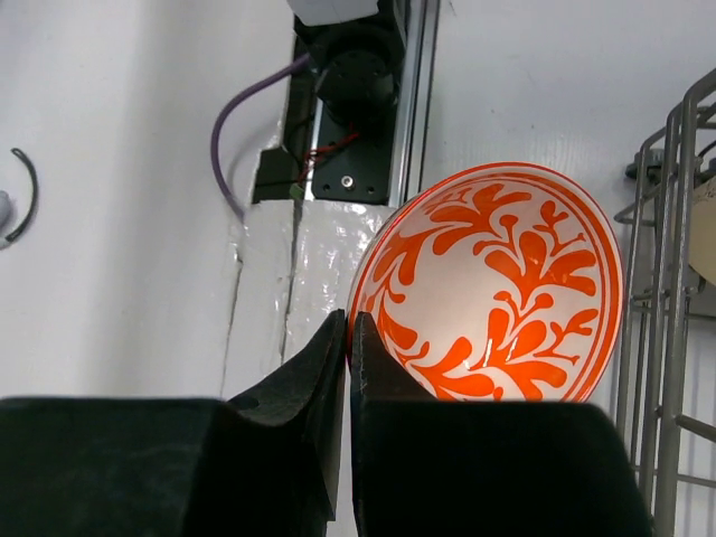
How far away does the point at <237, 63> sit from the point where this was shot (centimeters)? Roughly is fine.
44cm
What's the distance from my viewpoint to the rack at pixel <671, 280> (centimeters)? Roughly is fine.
20cm
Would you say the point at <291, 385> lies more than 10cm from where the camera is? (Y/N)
N
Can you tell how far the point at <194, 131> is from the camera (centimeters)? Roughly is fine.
44cm
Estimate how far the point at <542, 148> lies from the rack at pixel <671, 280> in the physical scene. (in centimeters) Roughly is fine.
20cm
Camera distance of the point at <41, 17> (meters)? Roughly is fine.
0.49m
